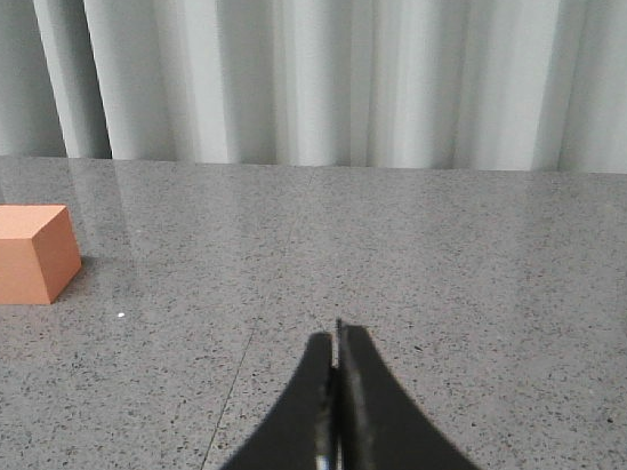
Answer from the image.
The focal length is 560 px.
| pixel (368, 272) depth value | 496 millimetres. |
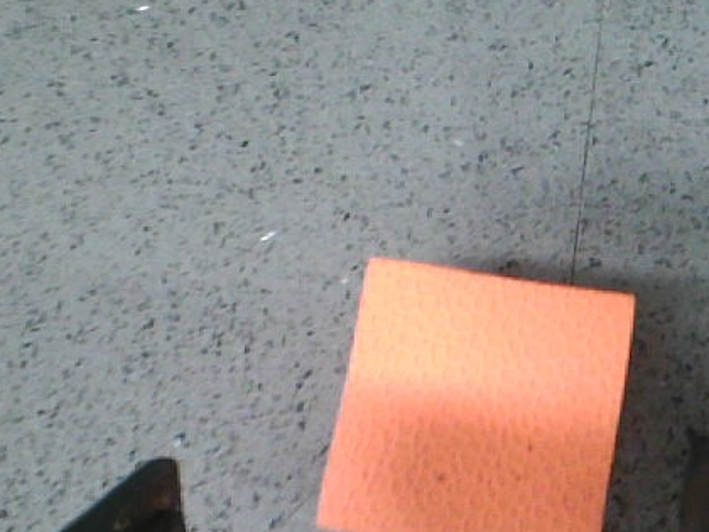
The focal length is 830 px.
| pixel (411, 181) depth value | 258 millimetres. |
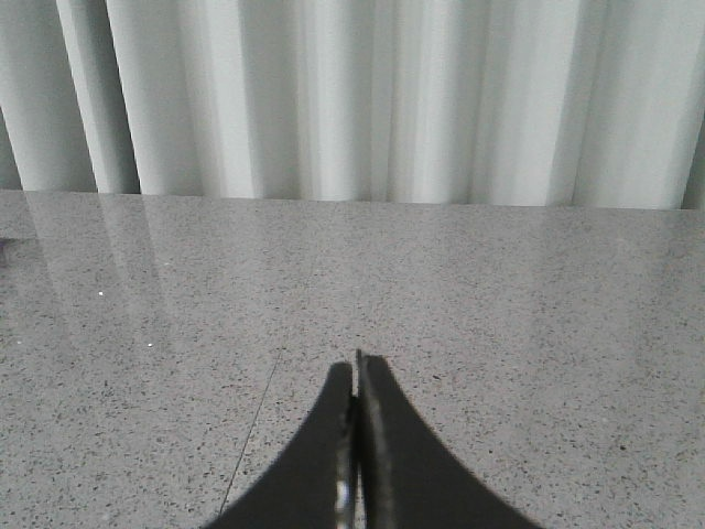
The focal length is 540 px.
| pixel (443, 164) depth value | 699 millimetres. |
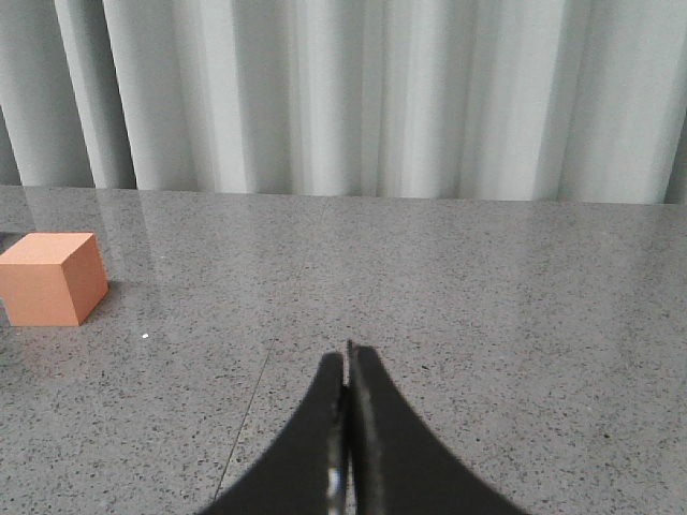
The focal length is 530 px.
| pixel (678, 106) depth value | 642 millimetres. |
